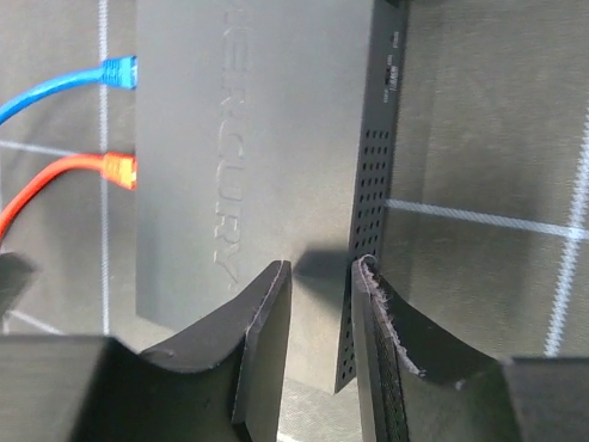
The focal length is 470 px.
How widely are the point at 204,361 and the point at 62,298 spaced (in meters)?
0.241

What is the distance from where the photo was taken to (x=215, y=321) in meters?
0.094

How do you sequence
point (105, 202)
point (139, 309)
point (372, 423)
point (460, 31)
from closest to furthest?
point (372, 423)
point (460, 31)
point (139, 309)
point (105, 202)

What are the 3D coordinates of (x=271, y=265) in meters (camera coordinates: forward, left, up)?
(0.138, 0.006, -0.013)

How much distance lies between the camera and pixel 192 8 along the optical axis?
0.527 feet

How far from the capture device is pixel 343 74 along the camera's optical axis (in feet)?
0.444

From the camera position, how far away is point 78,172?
25.5 cm

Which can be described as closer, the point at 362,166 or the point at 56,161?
the point at 362,166

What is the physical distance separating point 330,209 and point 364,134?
2.5 centimetres

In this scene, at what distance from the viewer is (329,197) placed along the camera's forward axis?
0.472ft

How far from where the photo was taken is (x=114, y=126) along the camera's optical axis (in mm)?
234

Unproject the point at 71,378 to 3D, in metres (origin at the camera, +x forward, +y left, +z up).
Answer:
(0.034, 0.016, -0.011)

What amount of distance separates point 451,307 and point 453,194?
3.8cm

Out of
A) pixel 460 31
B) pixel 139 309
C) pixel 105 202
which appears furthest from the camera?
pixel 105 202

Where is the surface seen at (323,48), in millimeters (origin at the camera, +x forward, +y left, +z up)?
(137, -9, 51)

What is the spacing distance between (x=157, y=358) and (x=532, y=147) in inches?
4.59

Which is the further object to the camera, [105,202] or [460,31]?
[105,202]

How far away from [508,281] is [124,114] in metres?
0.185

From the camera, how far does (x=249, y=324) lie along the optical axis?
93 millimetres

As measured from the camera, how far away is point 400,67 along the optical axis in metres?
0.148

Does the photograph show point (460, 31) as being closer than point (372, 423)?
No

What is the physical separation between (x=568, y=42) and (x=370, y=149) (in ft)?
0.204

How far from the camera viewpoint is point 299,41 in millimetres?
141
